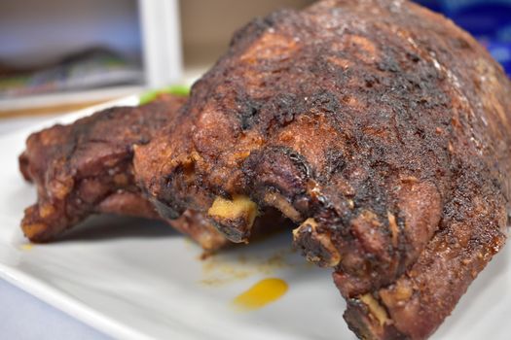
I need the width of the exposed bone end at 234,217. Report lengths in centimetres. Roughly 2.0cm
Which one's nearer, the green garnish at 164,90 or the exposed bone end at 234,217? The exposed bone end
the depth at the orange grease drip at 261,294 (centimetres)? Roughly 46.0cm
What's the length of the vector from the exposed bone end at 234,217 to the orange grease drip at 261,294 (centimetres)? Roughly 5.9cm
